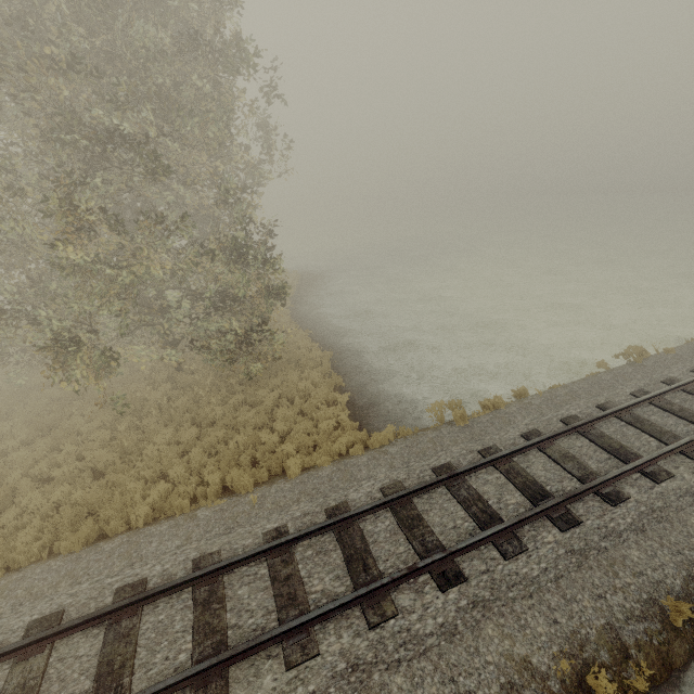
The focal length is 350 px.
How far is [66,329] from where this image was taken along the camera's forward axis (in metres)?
10.2

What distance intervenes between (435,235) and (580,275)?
20216 mm

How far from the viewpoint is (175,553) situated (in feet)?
24.0

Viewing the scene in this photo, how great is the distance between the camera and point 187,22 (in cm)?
934

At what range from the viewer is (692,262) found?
1013 inches

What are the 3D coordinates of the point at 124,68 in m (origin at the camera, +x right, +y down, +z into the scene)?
(-5.52, -6.89, 8.59)

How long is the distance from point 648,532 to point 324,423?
7924 millimetres

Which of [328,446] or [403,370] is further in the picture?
[403,370]

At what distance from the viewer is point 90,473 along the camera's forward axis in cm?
1038

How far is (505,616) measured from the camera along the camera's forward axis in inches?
231

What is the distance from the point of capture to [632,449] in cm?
859

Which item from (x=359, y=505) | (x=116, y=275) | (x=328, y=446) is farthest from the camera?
(x=328, y=446)

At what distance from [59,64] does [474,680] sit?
508 inches

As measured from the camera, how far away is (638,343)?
1584cm

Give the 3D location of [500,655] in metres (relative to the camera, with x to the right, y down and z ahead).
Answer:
(2.39, 4.80, 5.40)

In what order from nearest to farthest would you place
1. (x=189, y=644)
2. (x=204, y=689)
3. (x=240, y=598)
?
1. (x=204, y=689)
2. (x=189, y=644)
3. (x=240, y=598)

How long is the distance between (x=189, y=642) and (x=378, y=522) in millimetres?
3902

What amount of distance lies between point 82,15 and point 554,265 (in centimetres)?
3038

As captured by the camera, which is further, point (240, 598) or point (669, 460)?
point (669, 460)

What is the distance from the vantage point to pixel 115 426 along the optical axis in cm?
1223

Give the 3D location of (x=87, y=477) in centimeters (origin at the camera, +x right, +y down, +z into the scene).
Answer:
(-767, 386, 1024)

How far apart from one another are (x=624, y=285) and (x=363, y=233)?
33647mm

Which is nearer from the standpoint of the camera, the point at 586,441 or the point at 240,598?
the point at 240,598
